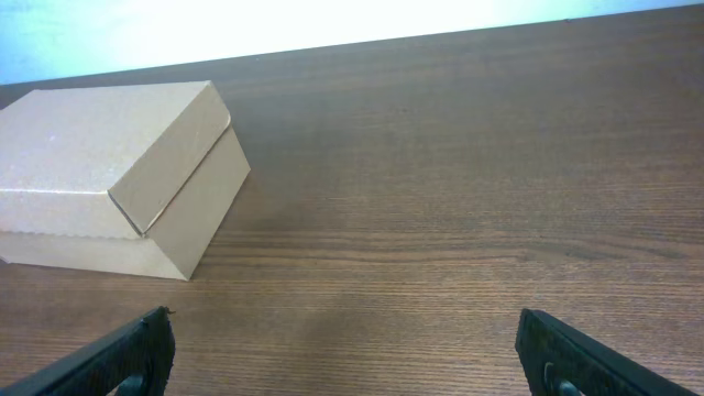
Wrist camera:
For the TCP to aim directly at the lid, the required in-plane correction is 169 millimetres to the left and 1 millimetre up.
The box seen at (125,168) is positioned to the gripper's left.
